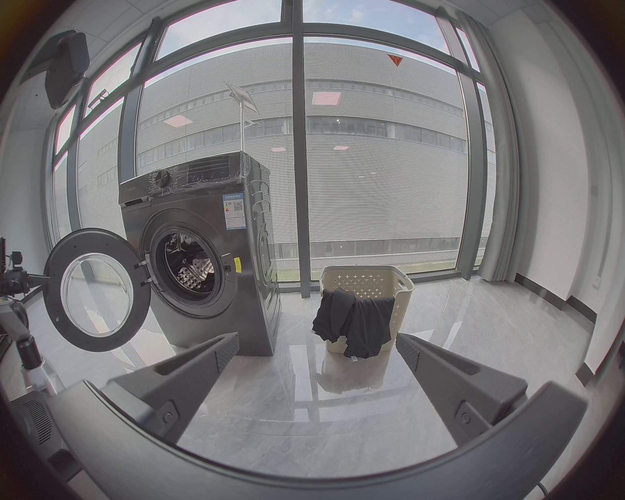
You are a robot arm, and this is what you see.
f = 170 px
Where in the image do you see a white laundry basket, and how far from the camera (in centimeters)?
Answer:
(372, 283), 84.4 cm
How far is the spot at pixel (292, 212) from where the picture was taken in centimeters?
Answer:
113.1
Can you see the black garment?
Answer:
yes
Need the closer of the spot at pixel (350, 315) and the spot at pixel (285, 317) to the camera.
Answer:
spot at pixel (350, 315)
